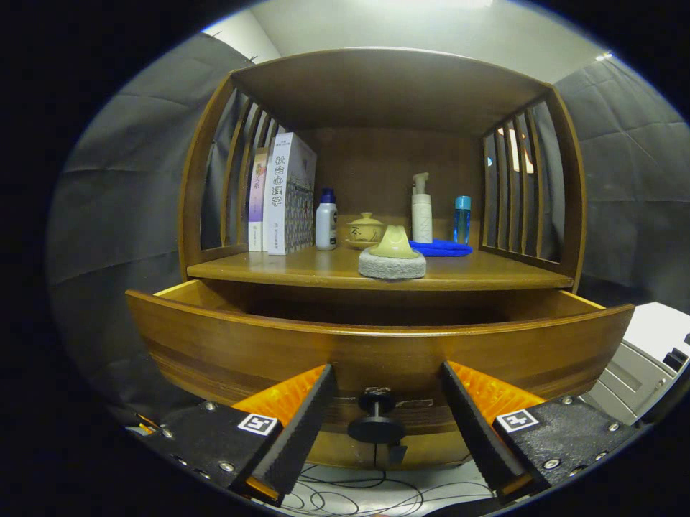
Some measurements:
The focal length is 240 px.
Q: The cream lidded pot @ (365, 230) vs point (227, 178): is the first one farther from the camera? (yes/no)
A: yes
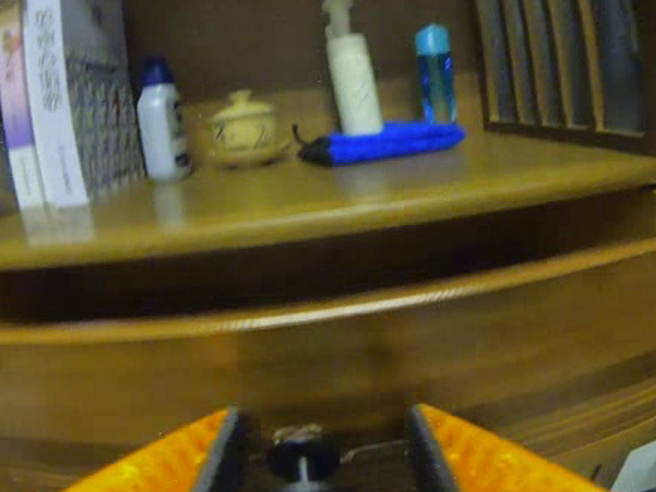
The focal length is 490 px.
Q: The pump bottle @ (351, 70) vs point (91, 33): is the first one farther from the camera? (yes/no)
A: yes
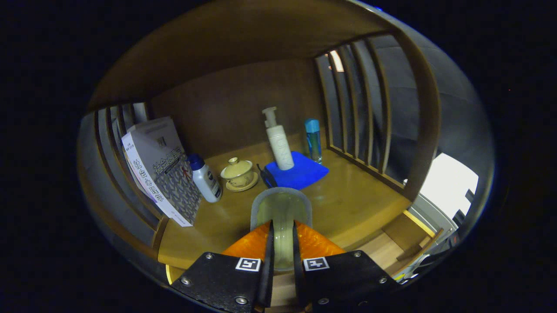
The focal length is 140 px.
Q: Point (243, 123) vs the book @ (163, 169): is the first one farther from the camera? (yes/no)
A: yes
